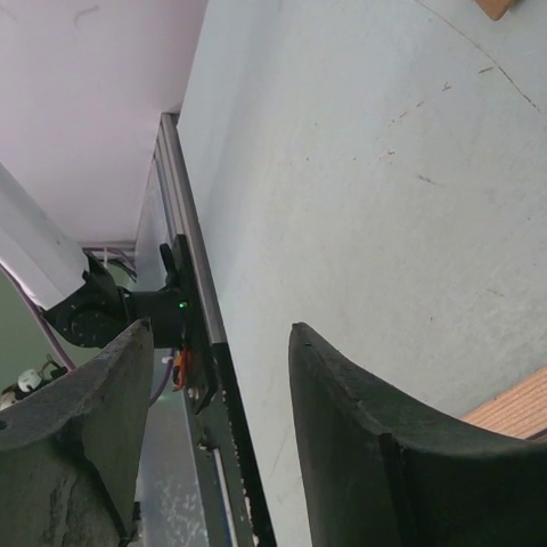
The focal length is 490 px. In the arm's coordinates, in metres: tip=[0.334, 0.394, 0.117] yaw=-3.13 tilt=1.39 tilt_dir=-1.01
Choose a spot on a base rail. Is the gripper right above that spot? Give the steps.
Base rail: pixel (194, 342)
Spot straight below the gripper: (479, 328)
Gap right in the picture ~ -0.347 m
Gap up in the picture ~ -0.016 m
Picture right, in the arm's axes = (cos(yaw), sin(yaw)) = (cos(-3.13), sin(-3.13)) = (-1.000, -0.012)
Picture up, in the arm's axes = (-sin(yaw), cos(yaw)) = (0.012, -1.000)
Move = gap right * picture right + gap up * picture up = -0.347 * (-1.000, -0.012) + (-0.016) * (0.012, -1.000) = (0.347, 0.020) m
Goal = tip + move = (0.334, 0.394) + (0.347, 0.020) = (0.681, 0.414) m
Distance to move = sqrt(0.347**2 + 0.020**2) = 0.348 m
Lined up (within 0.02 m)? 0.348 >= 0.02, so no
